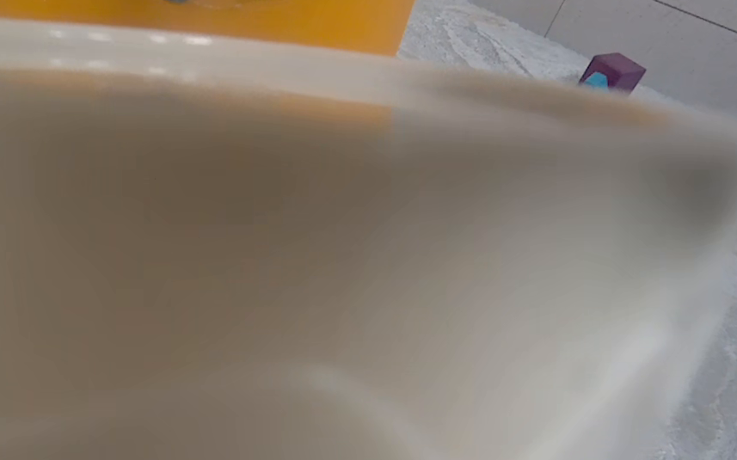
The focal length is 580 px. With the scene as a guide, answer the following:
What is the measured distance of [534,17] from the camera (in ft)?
2.408

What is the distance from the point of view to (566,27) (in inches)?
28.40

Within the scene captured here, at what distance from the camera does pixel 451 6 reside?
0.665 m

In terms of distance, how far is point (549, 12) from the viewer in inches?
28.58

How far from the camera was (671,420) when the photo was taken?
12.74 inches

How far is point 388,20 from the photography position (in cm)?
27.1

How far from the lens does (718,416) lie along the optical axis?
336mm
